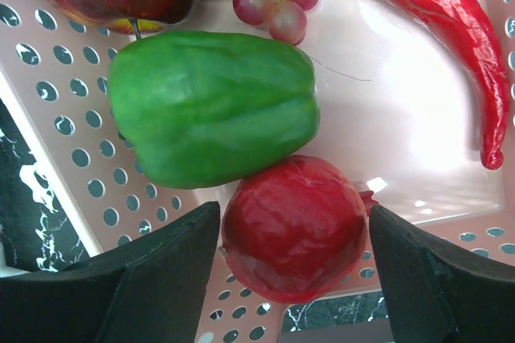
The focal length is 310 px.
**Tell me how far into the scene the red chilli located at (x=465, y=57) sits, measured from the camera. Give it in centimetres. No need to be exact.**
I'd estimate 15cm.

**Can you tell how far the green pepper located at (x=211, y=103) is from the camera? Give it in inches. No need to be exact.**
Roughly 5in.

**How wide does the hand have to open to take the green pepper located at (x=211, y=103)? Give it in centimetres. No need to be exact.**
Approximately 8cm.

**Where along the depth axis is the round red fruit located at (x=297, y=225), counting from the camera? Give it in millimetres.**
I'd say 120mm.

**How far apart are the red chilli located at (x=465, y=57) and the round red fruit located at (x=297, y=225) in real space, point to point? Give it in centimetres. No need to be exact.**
11cm

